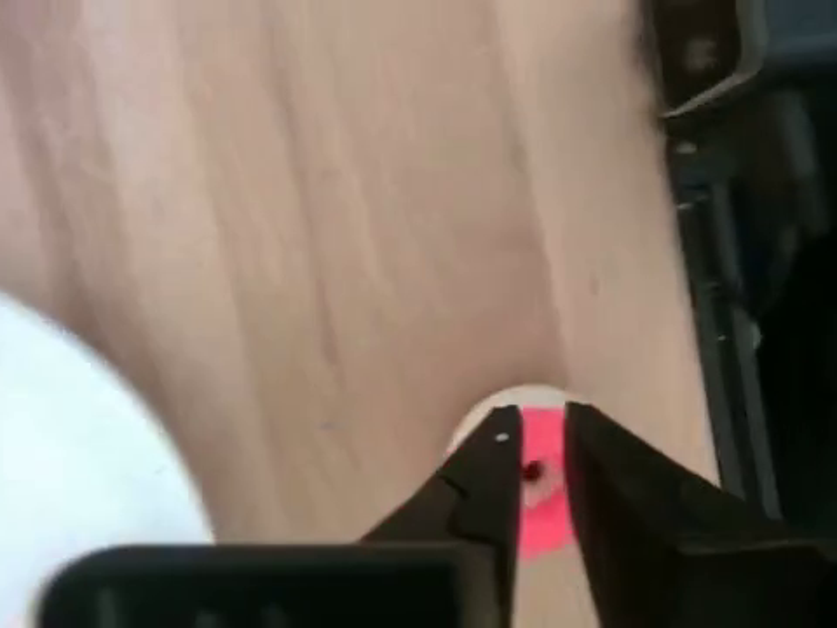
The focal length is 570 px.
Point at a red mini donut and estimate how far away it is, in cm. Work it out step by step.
Location: (536, 503)
Opposite edges: (545, 407), (545, 552)
Size in the image = 552 − 407 = 145 px
Real size ≈ 4.6 cm
Depth = focal length × real size / size in the image = 570 × 4.6 / 145 = 18.1 cm
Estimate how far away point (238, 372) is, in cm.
16.9
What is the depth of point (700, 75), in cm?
15.3
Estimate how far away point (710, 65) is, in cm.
14.9
